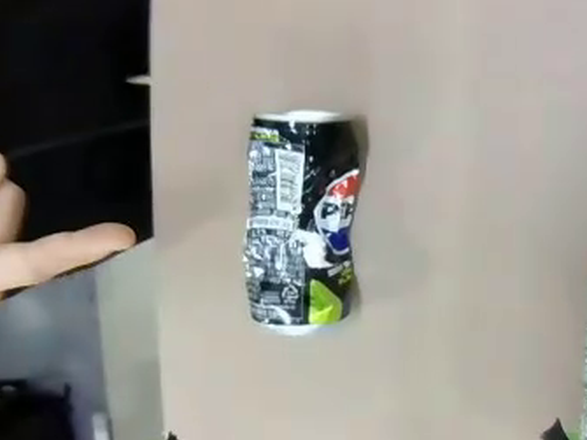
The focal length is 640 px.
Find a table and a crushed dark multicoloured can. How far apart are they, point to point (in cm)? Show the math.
Table: at (442, 118), depth ≈ 30.0 cm
Crushed dark multicoloured can: at (304, 221), depth ≈ 31.1 cm
Difference in the image plane ≈ 8.4 cm
Depth difference = 31.1 - 30.0 = 1.1 cm
Total distance = √(difference in the image plane² + depth difference²) = √(8.4² + 1.1²) = 8.5 cm
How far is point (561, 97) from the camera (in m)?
0.269
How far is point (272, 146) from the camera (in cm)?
29.3
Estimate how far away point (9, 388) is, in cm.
203.0
